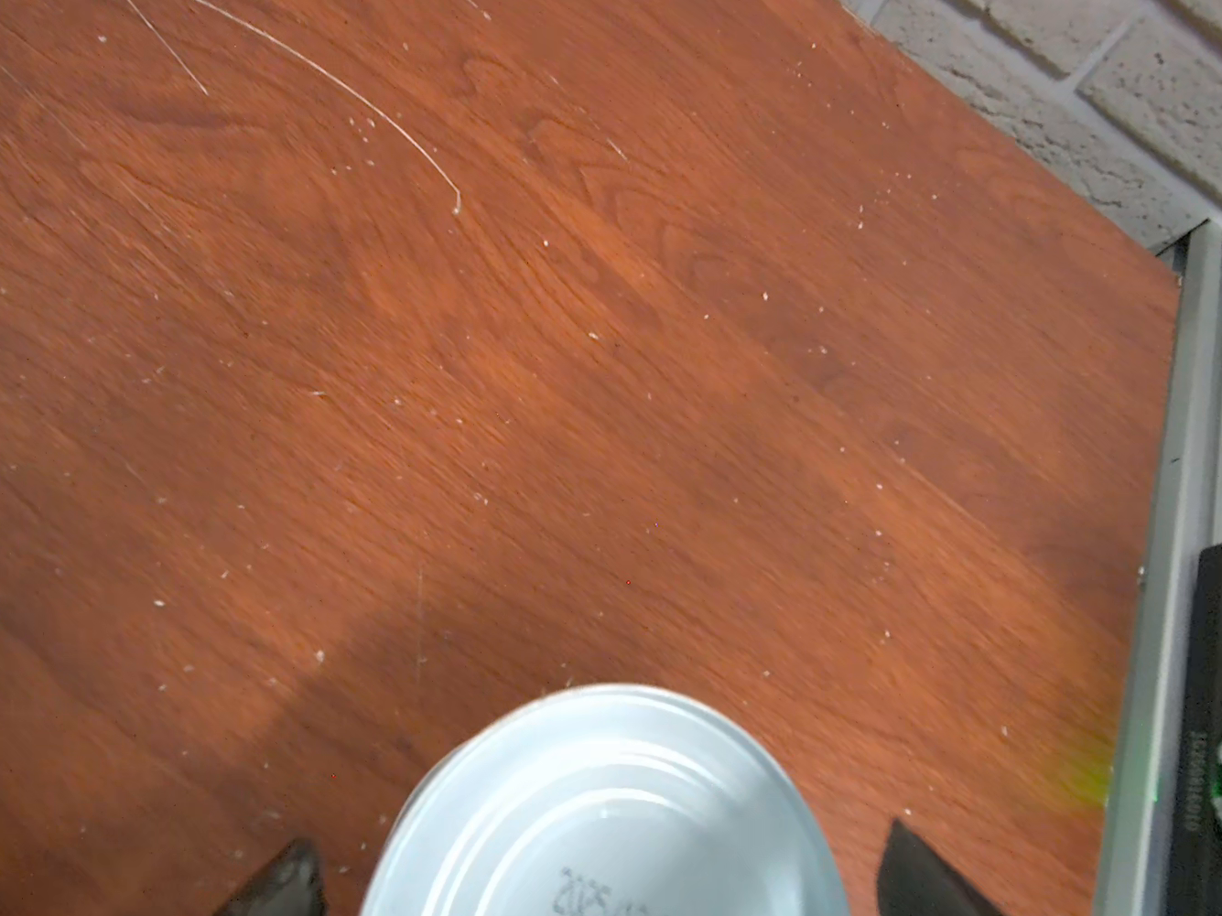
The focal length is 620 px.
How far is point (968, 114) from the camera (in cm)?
32.2
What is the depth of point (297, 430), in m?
0.163
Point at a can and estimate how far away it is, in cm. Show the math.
Location: (604, 887)
Edges: (380, 861), (833, 861)
Size in the image = 833 − 380 = 453 px
Real size ≈ 7.1 cm
Depth = focal length × real size ÷ size in the image = 620 × 7.1 ÷ 453 = 9.7 cm
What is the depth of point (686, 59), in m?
0.270
